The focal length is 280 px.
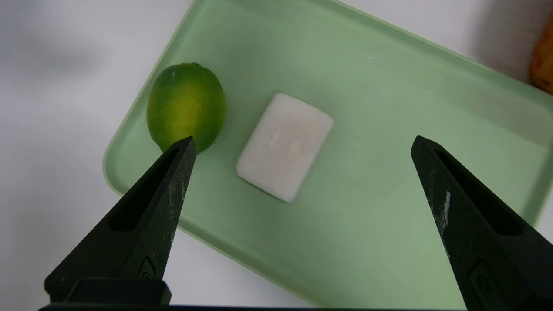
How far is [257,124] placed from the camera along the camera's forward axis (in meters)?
0.258

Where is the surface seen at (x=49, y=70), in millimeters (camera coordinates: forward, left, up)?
(310, 249, 93)

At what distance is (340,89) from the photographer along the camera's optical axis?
0.282 m

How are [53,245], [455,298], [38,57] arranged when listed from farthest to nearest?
[38,57]
[53,245]
[455,298]

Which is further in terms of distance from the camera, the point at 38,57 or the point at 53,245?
the point at 38,57

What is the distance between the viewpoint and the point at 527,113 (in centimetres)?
26.5

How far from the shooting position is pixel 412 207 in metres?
0.261

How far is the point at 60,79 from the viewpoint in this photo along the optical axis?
30.8 cm

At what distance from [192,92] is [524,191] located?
0.309m

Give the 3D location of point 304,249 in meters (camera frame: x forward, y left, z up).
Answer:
(0.262, -0.026, -0.088)

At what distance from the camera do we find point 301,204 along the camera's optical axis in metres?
0.268

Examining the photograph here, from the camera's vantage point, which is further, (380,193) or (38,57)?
(38,57)

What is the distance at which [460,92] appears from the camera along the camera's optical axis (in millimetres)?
272

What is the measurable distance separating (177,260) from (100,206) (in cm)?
9.7

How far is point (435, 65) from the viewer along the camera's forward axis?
278 millimetres

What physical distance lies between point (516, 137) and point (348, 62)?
173 millimetres

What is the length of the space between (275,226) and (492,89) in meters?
0.248

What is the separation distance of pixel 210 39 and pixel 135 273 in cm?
28.0

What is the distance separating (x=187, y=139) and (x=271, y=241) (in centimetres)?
18.0

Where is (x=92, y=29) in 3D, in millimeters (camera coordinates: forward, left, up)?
(314, 205, 140)

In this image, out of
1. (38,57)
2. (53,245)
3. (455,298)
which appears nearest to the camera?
(455,298)

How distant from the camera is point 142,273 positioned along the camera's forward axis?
0.071m

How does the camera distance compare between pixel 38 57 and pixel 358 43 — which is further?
pixel 38 57
